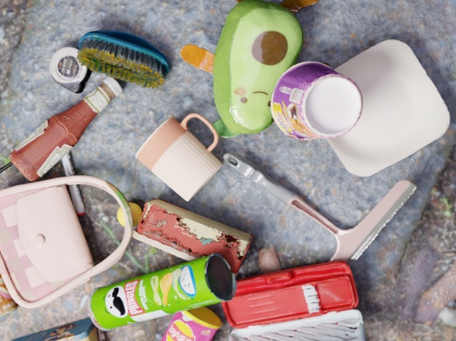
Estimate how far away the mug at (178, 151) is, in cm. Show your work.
Edge pixels: (210, 123), (159, 178)
True span parallel to the image plane ≈ 11.5 cm
Span in the image = √((210 − 159)² + (178 − 123)²) = 75 px
Focal length ≈ 710 px
Depth = focal length × true span ÷ span in the image = 710 × 11.5 ÷ 75 = 108.9 cm
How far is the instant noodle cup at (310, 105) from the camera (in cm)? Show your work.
Edge pixels: (270, 102), (362, 102)
True span parallel to the image plane ≈ 12.6 cm
Span in the image = 362 − 270 = 92 px
Depth = focal length × true span ÷ span in the image = 710 × 12.6 ÷ 92 = 97.2 cm
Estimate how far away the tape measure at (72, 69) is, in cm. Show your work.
Edge pixels: (72, 46), (72, 92)
True span parallel to the image plane ≈ 7.3 cm
Span in the image = 92 − 46 = 46 px
Depth = focal length × true span ÷ span in the image = 710 × 7.3 ÷ 46 = 112.7 cm
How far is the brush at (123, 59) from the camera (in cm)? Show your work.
Edge pixels: (78, 41), (168, 71)
True span parallel to the image plane ≈ 14.6 cm
Span in the image = √((168 − 78)² + (71 − 41)²) = 95 px
Depth = focal length × true span ÷ span in the image = 710 × 14.6 ÷ 95 = 109.1 cm
